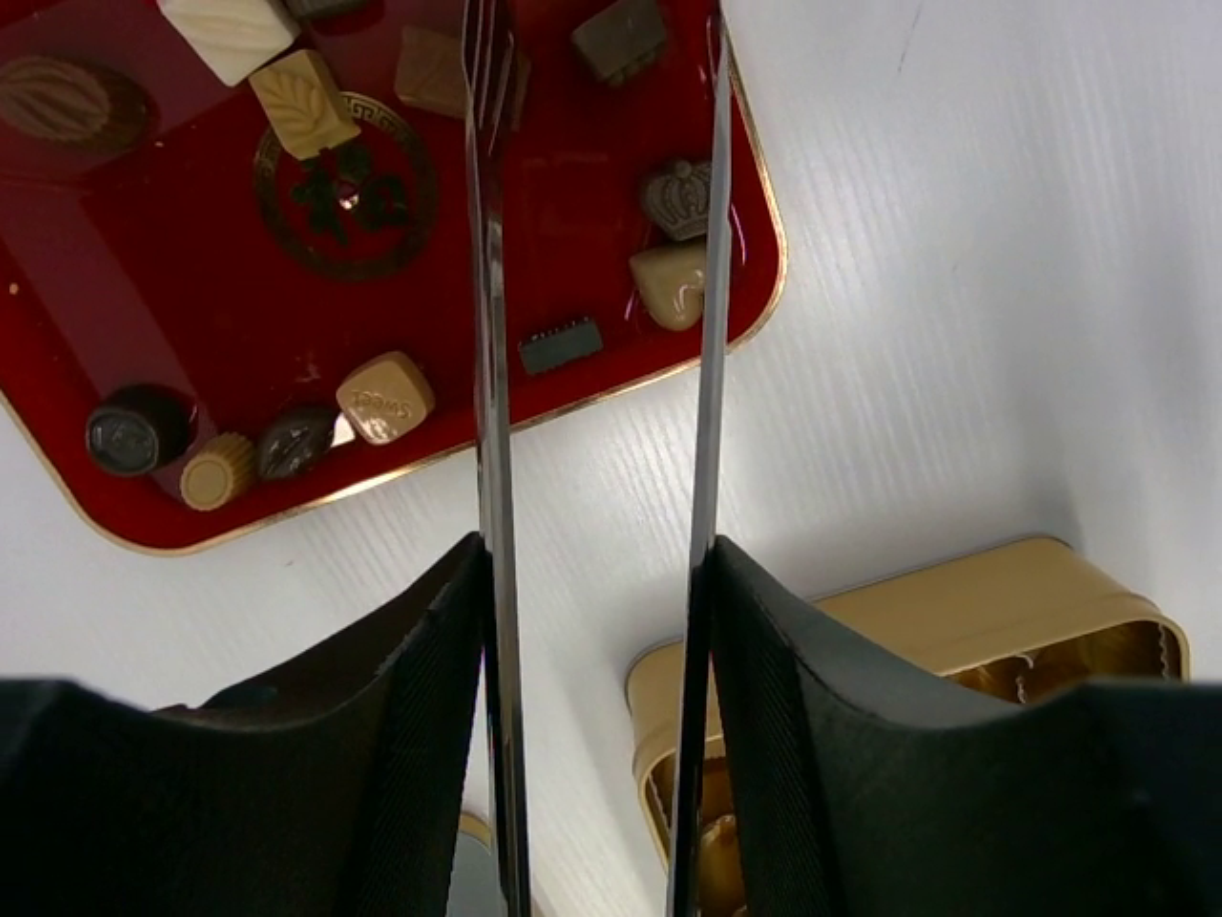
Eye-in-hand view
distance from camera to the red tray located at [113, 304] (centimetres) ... 24
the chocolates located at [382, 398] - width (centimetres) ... 3
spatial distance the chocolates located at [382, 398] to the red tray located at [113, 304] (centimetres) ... 9
